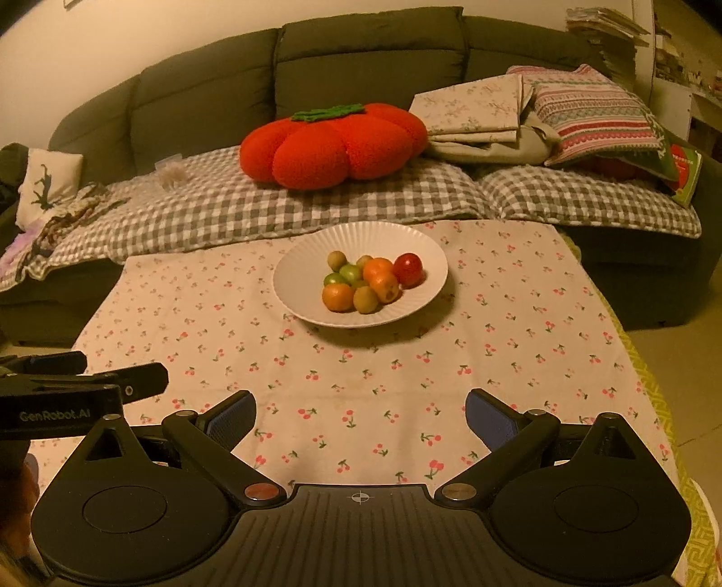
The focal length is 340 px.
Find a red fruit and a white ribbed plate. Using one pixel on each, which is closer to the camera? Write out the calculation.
Red fruit: at (407, 267), depth ≈ 38.0 cm
White ribbed plate: at (299, 274), depth ≈ 42.4 cm
Comparison: 38.0 < 42.4
Closer to the camera: red fruit
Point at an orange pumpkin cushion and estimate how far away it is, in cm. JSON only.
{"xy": [312, 149], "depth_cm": 48.9}
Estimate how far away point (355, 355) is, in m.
0.351
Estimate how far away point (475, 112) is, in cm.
60.6
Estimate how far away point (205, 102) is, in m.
0.859
